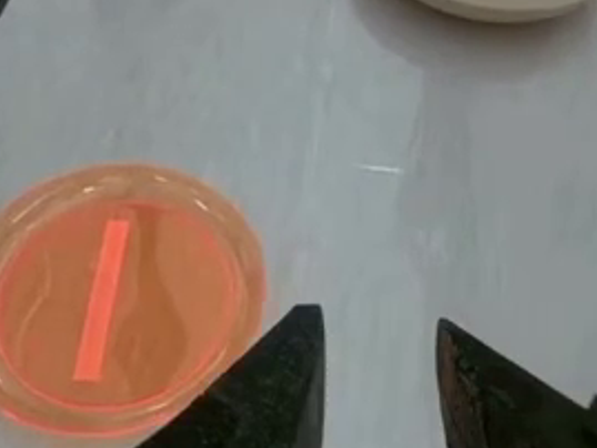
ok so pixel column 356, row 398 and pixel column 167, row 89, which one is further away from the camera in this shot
Measured from the camera, the farther of pixel column 356, row 398 and pixel column 167, row 89 is pixel column 167, row 89.
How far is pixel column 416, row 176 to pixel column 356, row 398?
Going straight from pixel column 416, row 176 to pixel column 356, row 398 covers 14.8 centimetres.
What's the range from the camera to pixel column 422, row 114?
Pixel column 422, row 114 appears at a camera distance of 46.7 centimetres.
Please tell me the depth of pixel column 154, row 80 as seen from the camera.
Measured from the camera, pixel column 154, row 80 is 47.7 centimetres away.
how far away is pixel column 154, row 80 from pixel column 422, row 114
A straight line from pixel column 422, row 114 to pixel column 154, row 80 would be 17.8 centimetres long.
